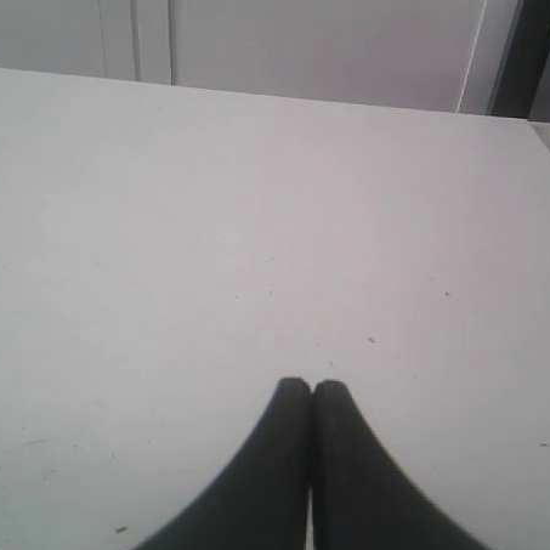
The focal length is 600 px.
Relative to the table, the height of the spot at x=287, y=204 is 0 centimeters.
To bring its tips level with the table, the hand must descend 16 centimeters.
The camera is 25 centimeters above the table.
